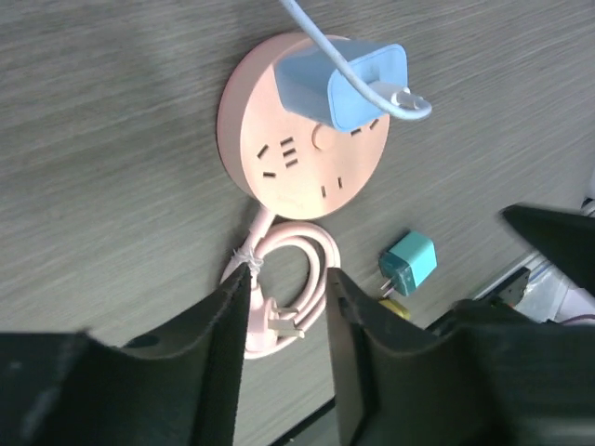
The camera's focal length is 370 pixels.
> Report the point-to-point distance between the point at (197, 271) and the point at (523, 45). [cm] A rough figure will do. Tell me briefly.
Just about 33 cm.
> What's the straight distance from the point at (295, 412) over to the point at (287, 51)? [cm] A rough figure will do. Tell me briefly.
Close to 33 cm.
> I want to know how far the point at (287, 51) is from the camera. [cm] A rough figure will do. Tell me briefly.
Roughly 17 cm.
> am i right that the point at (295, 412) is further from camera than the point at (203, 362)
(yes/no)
yes
